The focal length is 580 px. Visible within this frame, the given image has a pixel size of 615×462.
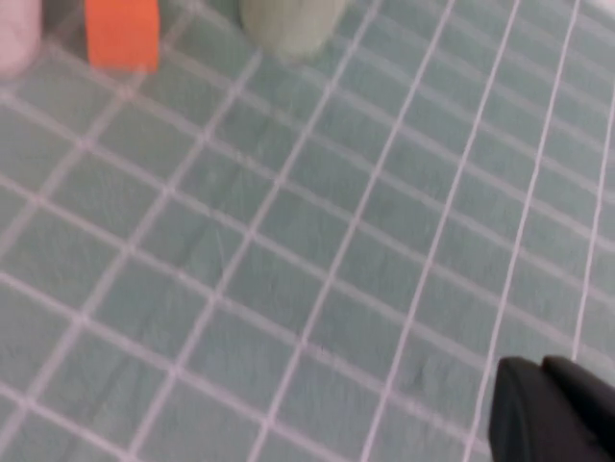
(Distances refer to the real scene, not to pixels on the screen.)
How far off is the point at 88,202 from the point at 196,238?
2.19 inches

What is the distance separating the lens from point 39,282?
0.270m

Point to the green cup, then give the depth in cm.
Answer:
(289, 23), 34.6 cm

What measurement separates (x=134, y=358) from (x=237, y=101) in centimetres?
16.3

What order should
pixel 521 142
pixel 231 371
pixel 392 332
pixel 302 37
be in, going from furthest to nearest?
pixel 521 142, pixel 302 37, pixel 392 332, pixel 231 371

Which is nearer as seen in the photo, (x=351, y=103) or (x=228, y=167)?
(x=228, y=167)

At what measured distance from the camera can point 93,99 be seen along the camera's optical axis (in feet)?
1.046

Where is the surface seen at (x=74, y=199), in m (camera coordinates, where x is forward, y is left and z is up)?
(0.291, 0.113, 0.019)

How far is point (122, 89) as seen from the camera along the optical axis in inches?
12.85

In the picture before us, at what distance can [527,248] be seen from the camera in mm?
364

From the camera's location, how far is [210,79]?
1.140 ft

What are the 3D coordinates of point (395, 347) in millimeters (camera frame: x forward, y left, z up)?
(307, -50, -58)

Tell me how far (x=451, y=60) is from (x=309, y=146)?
146 millimetres

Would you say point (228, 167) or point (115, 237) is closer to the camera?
point (115, 237)

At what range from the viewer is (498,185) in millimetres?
381

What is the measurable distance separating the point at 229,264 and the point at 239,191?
0.147 feet

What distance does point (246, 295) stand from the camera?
29.5cm

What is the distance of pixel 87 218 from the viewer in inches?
11.38
